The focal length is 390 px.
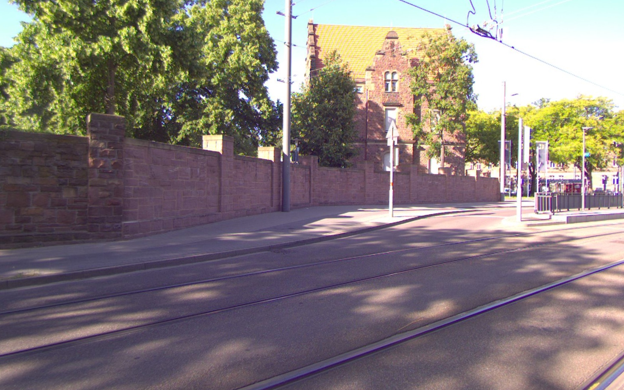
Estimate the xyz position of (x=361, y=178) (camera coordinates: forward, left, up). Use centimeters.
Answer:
(2445, -304, 100)

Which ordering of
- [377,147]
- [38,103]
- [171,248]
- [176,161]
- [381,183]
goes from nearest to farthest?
[171,248] < [176,161] < [38,103] < [381,183] < [377,147]

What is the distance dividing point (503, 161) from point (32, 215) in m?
45.5

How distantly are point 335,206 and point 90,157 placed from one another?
12971mm

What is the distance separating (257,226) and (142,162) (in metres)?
3.64

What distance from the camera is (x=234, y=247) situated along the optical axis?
8356 millimetres

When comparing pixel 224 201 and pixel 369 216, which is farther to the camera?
pixel 369 216

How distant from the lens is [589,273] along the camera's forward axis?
7.11 meters

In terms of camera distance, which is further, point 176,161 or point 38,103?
point 38,103

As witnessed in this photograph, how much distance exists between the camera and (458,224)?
1463 centimetres

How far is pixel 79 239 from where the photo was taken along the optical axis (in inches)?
330

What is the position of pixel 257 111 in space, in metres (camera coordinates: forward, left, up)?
(35.59, 5.03, 7.30)

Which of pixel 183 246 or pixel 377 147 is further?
pixel 377 147

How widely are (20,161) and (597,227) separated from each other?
17.6m

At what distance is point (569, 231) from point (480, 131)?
51.1 m

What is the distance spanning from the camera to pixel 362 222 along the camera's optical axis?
536 inches

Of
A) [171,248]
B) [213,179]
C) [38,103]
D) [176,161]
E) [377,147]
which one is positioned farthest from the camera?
[377,147]

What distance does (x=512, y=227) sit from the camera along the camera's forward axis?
45.9 ft

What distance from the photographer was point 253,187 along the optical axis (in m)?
15.2

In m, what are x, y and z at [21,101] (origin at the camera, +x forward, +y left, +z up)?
(13.67, 10.59, 3.26)

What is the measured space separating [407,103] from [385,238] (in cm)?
3591

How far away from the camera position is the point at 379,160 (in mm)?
43806

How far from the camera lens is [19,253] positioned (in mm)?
7108
